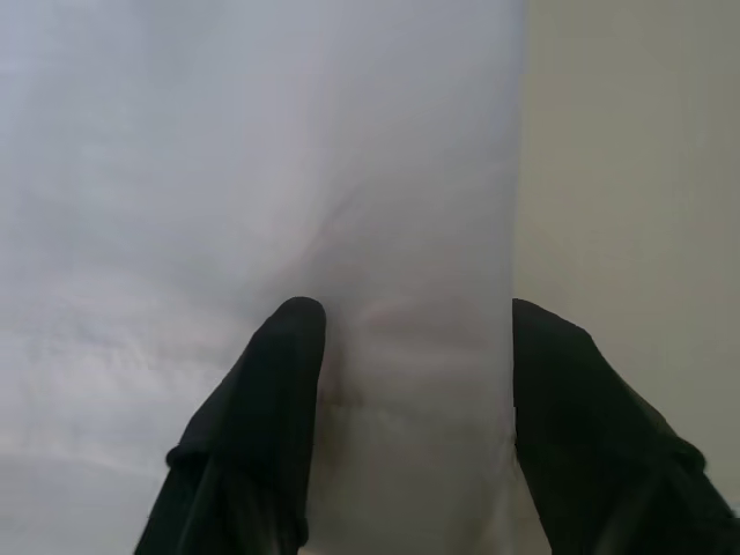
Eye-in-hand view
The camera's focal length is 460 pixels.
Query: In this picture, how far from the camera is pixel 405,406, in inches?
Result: 3.4 in.
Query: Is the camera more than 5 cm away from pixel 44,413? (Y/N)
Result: Y.
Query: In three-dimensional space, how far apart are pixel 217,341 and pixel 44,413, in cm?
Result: 4.4 cm.
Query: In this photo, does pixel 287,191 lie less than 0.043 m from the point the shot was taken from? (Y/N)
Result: N.
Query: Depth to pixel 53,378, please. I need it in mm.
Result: 103 mm.
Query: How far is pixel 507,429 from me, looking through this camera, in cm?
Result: 7.7 cm.
